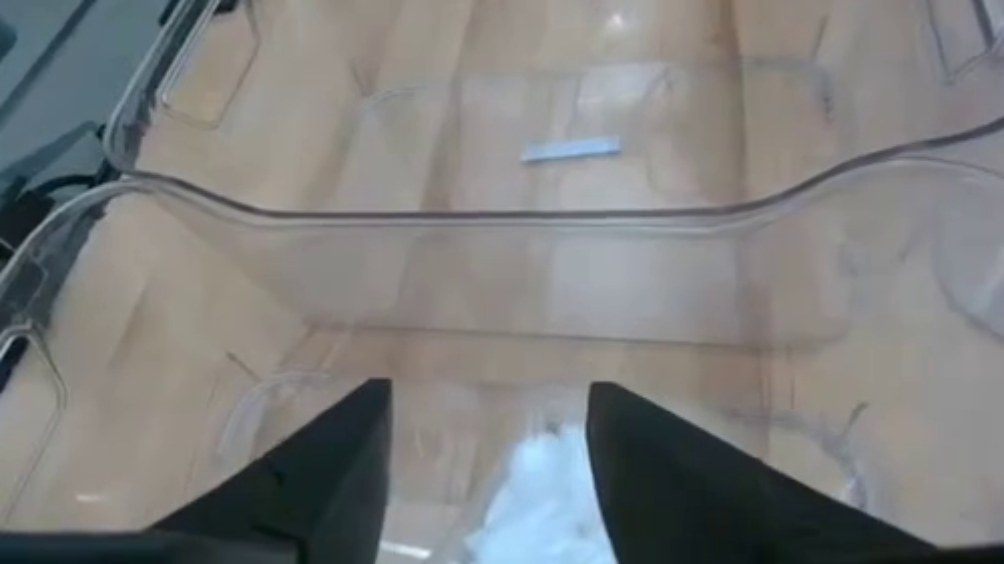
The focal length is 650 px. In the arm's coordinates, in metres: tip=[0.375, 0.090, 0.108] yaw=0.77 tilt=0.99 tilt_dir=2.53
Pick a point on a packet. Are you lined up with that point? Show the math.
Packet: at (537, 528)
Going straight down, the gripper lands at: (569, 543)
Gap right in the picture ≈ -0.009 m
Gap up in the picture ≈ 0.004 m
Picture right, in the arm's axes = (cos(yaw), sin(yaw)) = (cos(0.77), sin(0.77)) = (0.718, 0.696)
Picture up, in the arm's axes = (-sin(yaw), cos(yaw)) = (-0.696, 0.718)
Move = gap right * picture right + gap up * picture up = -0.009 * (0.718, 0.696) + 0.004 * (-0.696, 0.718) = (-0.009, -0.003) m
Goal = tip + move = (0.375, 0.090) + (-0.009, -0.003) = (0.366, 0.087) m
Length of the move = sqrt((-0.009)^2 + (-0.003)^2) = 0.009 m
Lined up (within 0.02 m)? 0.009 < 0.02, so yes
